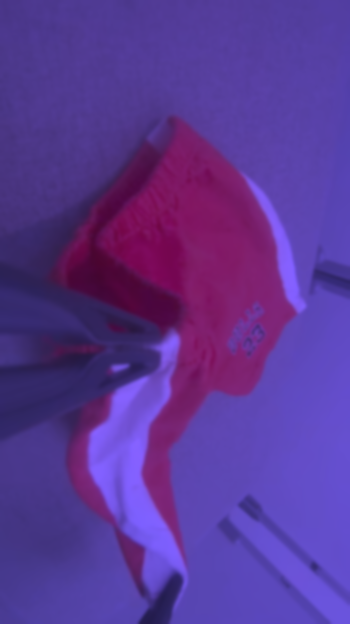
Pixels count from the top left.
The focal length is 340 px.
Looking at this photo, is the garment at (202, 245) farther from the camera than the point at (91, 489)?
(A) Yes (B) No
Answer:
(A) Yes
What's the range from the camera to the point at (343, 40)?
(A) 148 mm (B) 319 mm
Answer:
(B) 319 mm
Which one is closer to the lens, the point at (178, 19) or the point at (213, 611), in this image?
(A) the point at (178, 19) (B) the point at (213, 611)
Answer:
(A) the point at (178, 19)
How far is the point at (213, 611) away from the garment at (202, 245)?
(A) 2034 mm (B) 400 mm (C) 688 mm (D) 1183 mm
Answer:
(D) 1183 mm
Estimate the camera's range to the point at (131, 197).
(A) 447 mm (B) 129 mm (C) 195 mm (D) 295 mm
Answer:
(C) 195 mm
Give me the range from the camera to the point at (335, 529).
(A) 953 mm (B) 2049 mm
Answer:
(A) 953 mm
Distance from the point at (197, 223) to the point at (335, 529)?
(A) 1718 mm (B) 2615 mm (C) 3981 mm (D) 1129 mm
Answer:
(D) 1129 mm
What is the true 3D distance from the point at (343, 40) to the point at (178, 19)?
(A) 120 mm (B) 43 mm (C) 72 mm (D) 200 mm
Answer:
(D) 200 mm
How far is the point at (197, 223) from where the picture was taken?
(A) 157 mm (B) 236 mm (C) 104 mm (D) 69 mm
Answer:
(B) 236 mm
